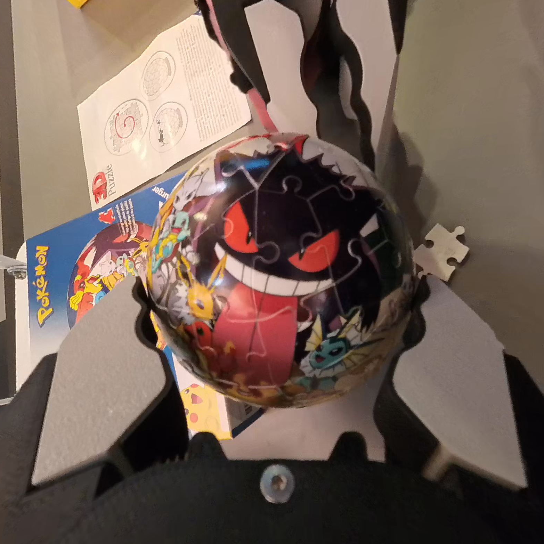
> For this image, determine the depth of point x=218, y=354.
A. 20.1 centimeters
B. 42.5 centimeters
C. 4.5 centimeters
D. 9.5 centimeters
D. 9.5 centimeters
> Camera-to-point x=164, y=73 range?
A. 31.1 centimeters
B. 52.1 centimeters
A. 31.1 centimeters
> Depth estimate for point x=221, y=169, please.
A. 2.5 centimeters
B. 19.6 centimeters
C. 5.0 centimeters
D. 9.9 centimeters
D. 9.9 centimeters
> how far away is point x=474, y=64 from point x=237, y=427
A. 58.4 centimeters
B. 28.8 centimeters
B. 28.8 centimeters
> How much distance separates the camera from point x=102, y=110?
A. 15.9 centimeters
B. 34.5 centimeters
B. 34.5 centimeters
> What's the z-distance of point x=474, y=64 from the camera?
A. 19.2 centimeters
B. 6.8 centimeters
C. 9.7 centimeters
D. 13.6 centimeters
A. 19.2 centimeters
> Depth estimate for point x=0, y=35, please.
A. 47.3 centimeters
B. 99.8 centimeters
A. 47.3 centimeters
> How far away does point x=237, y=427 sit from the point where this was shot?
A. 84.5 centimeters
B. 17.9 centimeters
C. 50.3 centimeters
D. 30.0 centimeters
B. 17.9 centimeters
